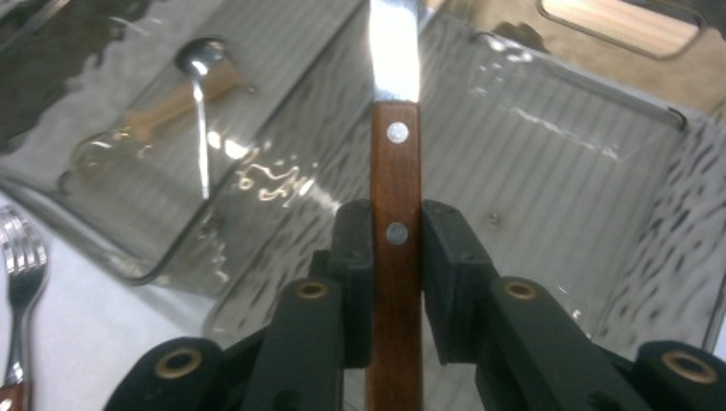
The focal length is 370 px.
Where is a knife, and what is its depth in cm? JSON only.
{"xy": [394, 387], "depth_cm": 8.4}
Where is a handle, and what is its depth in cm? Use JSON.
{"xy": [223, 79], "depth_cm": 25.5}
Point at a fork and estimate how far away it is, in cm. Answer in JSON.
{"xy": [23, 250], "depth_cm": 23.5}
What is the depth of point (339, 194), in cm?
23.4
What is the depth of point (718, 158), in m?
0.184
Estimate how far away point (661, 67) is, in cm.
22.6
